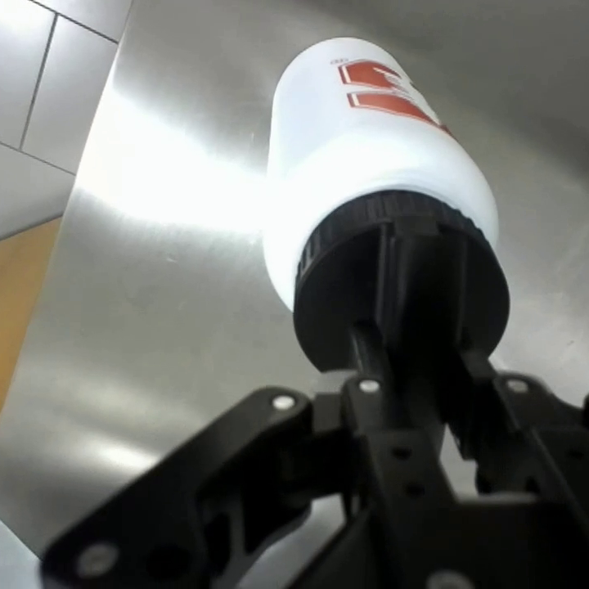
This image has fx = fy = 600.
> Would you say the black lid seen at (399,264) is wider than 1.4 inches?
yes
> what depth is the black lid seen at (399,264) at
5.9 inches
